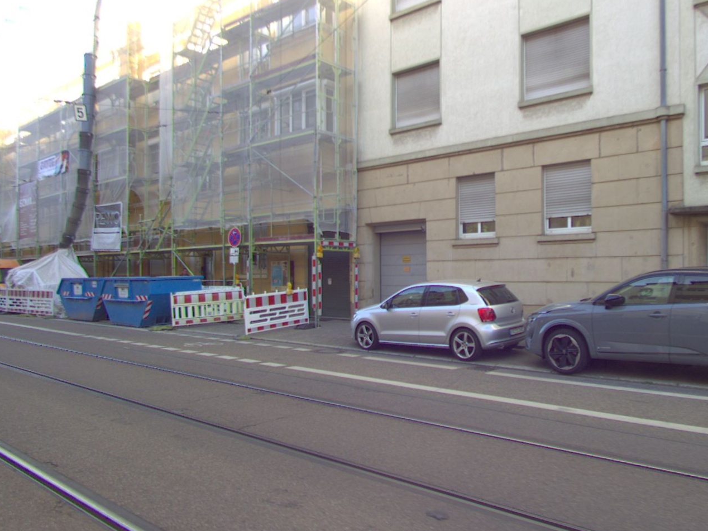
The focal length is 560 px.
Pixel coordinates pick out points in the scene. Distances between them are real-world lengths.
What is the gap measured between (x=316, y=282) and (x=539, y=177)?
843cm

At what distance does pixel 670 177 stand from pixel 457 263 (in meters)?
5.49

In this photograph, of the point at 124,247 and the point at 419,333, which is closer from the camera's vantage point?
the point at 419,333

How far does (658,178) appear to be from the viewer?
11.1m

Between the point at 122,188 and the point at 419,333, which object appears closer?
the point at 419,333

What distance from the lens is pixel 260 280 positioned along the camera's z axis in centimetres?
2008

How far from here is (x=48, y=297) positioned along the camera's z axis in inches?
883

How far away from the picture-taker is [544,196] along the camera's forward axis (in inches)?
508

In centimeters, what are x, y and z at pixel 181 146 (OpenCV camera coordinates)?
(-615, -418, 2068)

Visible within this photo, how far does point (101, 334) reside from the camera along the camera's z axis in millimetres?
16190

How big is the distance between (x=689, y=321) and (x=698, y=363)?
0.56 m

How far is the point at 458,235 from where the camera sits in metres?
14.7

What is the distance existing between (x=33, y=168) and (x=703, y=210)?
1248 inches

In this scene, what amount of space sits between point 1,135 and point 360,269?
3023 cm

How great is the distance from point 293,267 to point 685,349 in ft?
44.3

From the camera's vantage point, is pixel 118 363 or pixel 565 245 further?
pixel 565 245

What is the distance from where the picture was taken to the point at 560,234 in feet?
40.9

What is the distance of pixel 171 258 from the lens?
81.3ft

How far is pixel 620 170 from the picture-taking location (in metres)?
11.6

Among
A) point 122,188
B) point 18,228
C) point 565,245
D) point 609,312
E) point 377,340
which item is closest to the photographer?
point 609,312

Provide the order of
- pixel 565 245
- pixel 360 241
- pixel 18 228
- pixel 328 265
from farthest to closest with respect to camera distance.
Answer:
pixel 18 228, pixel 328 265, pixel 360 241, pixel 565 245

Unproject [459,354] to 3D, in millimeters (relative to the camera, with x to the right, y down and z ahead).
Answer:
(1949, 1591, 10062)

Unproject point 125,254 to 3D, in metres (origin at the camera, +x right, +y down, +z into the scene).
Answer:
(-9.21, -0.45, 23.67)
